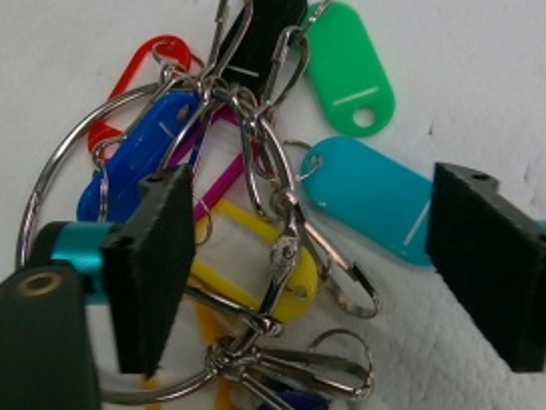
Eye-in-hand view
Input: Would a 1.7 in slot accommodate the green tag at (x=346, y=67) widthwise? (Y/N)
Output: Y.
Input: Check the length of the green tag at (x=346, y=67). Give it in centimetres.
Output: Approx. 4.0 cm.
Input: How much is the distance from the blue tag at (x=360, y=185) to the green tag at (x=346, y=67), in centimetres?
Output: Approx. 3.8 cm.
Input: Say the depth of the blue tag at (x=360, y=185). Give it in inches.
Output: Approx. 4.6 in.
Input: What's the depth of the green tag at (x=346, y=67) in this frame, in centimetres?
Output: Approx. 13.1 cm.
